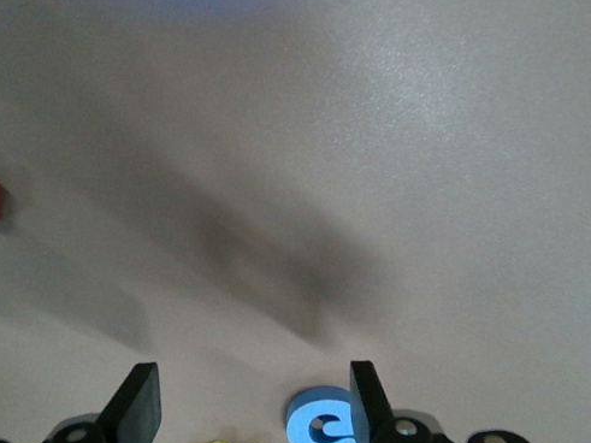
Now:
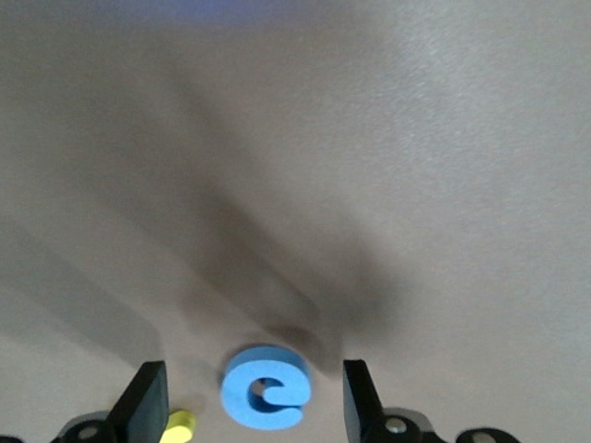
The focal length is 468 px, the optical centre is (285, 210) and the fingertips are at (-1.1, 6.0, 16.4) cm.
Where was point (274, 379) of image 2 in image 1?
[331, 415]
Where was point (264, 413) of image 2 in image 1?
out of view
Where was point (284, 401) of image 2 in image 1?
[341, 432]
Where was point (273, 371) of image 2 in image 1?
[330, 408]
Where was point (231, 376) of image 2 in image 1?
[294, 415]
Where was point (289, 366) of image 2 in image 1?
[342, 403]
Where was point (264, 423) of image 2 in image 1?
out of view
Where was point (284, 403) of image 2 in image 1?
[341, 434]
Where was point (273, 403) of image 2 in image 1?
[332, 435]
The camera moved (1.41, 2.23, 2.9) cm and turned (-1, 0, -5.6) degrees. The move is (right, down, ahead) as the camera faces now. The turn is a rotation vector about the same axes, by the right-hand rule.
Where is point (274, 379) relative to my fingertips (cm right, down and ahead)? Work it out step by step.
Same point in image 1: (331, 415)
Lens distortion: small
With the camera's turn undone = (331, 415) rotated by (1, 0, 5.6) degrees = (311, 409)
Shift in x = 311 - 274 = 37 px
Pixels from centre = 311 - 285 = 26 px
Depth = (focal length * move right - pixels from centre * move ahead) / shift = (468 * 1.41 - 26 * 2.9) / 37 = (659.88 - 75.4) / 37 = 584.48 / 37 = 15.8 cm
Right of the camera = (x - centre x) * depth / focal length = (274 - 285) * 15.8 / 468 = -0.4 cm
Down from the camera = (y - centre y) * depth / focal length = (379 - 210) * 15.8 / 468 = 5.7 cm
Offset = (right, down, depth) - fingertips = (-0.4, 5.7, 15.8) - (-1.1, 6.0, 16.4) = (0.7, -0.3, -0.6) cm
Is that point where the fingertips would close? yes
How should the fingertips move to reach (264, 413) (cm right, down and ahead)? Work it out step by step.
Same point in image 1: out of view, so can't triangulate
Estimated depth: about 15.9 cm
Right of the camera = (x - centre x) * depth / focal length = (264 - 285) * 15.9 / 468 = -0.7 cm
Down from the camera = (y - centre y) * depth / focal length = (413 - 210) * 15.9 / 468 = 6.9 cm
Offset = (right, down, depth) - fingertips = (-0.7, 6.9, 15.9) - (-1.1, 6.0, 16.4) = (0.4, 0.9, -0.5) cm
Is that point where the fingertips would close? yes
